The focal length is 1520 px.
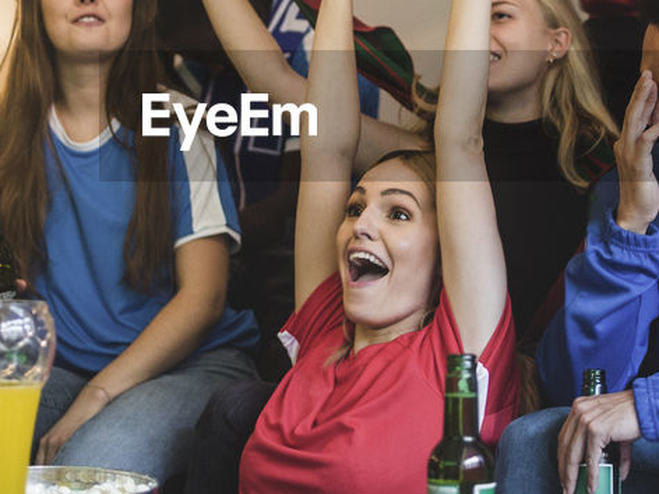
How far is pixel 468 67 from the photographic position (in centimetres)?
209

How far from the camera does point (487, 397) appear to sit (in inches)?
81.1

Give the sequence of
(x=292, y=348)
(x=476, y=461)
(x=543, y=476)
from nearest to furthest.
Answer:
(x=476, y=461)
(x=543, y=476)
(x=292, y=348)

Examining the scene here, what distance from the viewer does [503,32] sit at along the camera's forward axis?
8.31 ft

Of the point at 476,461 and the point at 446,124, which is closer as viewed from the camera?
the point at 476,461

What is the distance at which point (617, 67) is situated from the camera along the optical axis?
2.69 meters

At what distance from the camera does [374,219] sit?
2117mm

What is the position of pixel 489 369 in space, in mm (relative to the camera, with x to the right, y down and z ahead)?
(214, 162, 2046)

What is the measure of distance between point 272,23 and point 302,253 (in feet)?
3.68

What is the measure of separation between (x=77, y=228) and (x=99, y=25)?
37 cm

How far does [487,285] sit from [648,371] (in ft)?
1.09

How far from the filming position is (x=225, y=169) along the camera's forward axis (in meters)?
2.87

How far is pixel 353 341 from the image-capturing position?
7.14 ft

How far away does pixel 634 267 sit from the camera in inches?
81.5

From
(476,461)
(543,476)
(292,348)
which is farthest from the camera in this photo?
(292,348)

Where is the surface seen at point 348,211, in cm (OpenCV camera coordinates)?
(3, -5, 218)

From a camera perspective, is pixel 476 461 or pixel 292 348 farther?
pixel 292 348

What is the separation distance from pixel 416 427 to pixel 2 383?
0.71 m

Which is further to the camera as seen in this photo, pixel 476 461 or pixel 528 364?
pixel 528 364

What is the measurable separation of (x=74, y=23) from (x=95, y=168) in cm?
27

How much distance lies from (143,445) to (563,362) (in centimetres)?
67

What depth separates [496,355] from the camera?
2.05m

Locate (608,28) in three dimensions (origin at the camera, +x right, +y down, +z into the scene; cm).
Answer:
(52, -40, 279)
